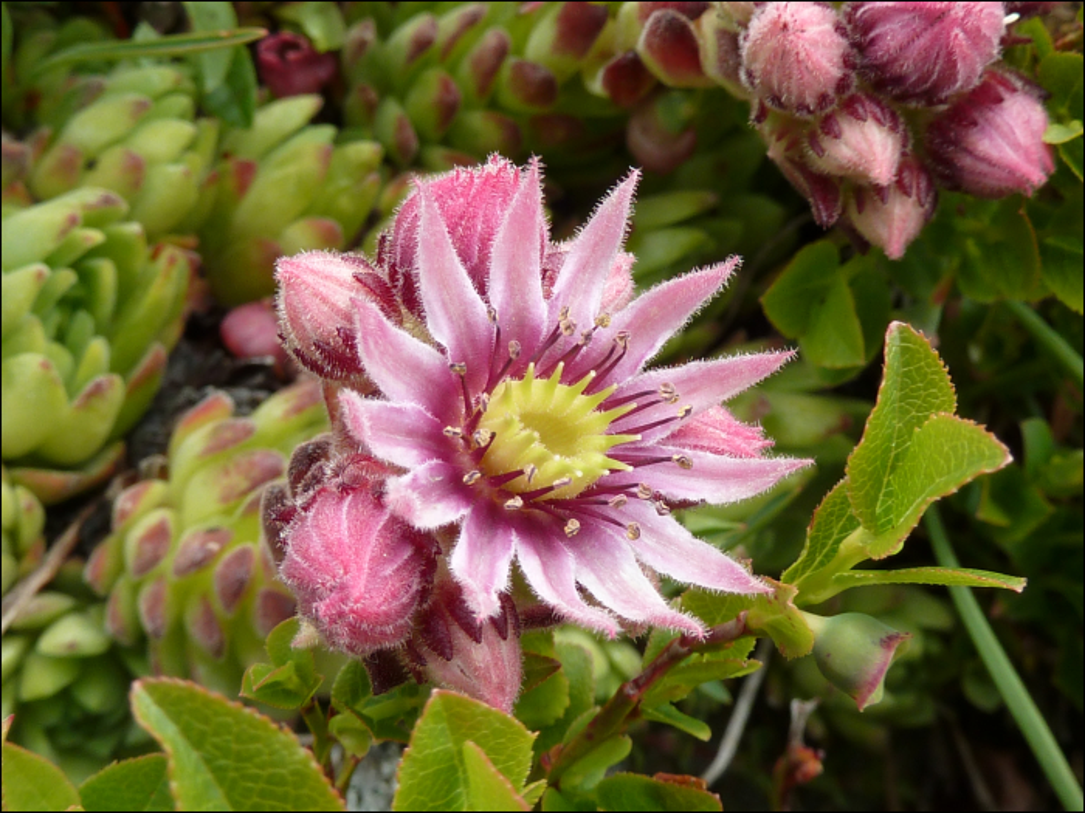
Not the length, the width: how wide is the pink petal at (x=451, y=298)?
Answer: 0.3 centimetres
What is the longest measurement of the pink petal at (x=451, y=298)?
Answer: 1.1 centimetres
what depth is the pink petal at (x=451, y=298) at
Answer: 8.6 centimetres
I'd like to know the distance between the green leaf at (x=149, y=47) and the pink petal at (x=451, y=298).
Answer: 4.7 centimetres
